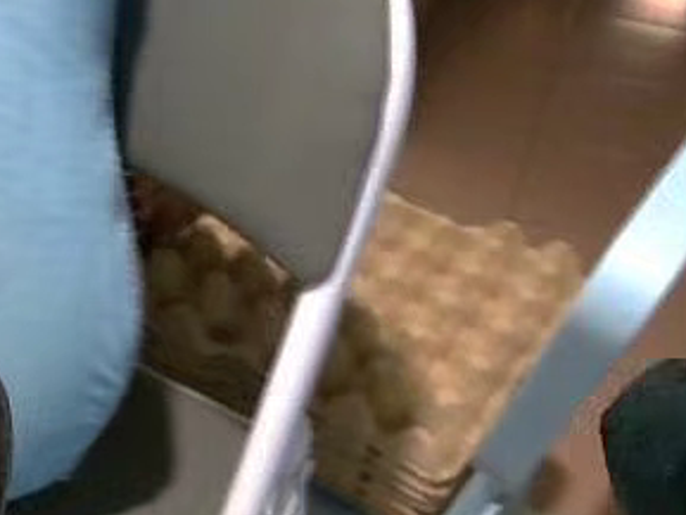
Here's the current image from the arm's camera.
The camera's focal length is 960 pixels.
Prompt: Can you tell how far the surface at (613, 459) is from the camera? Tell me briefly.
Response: The z-distance from the camera to the surface at (613, 459) is 11 cm.

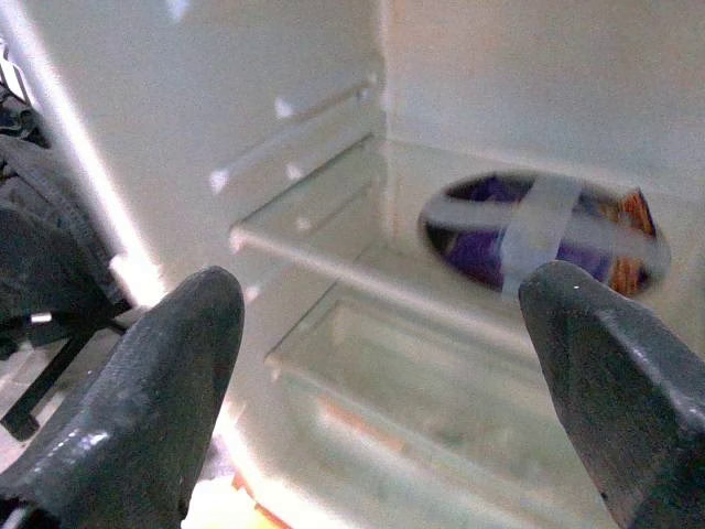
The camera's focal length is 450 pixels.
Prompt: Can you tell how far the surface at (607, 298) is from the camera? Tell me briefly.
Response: The z-distance from the camera to the surface at (607, 298) is 8 cm.

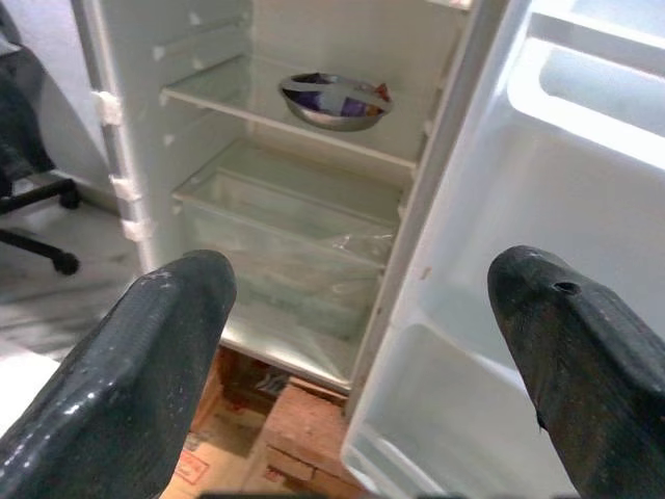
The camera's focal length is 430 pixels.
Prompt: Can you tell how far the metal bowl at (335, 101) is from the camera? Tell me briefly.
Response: The z-distance from the camera to the metal bowl at (335, 101) is 57 cm.

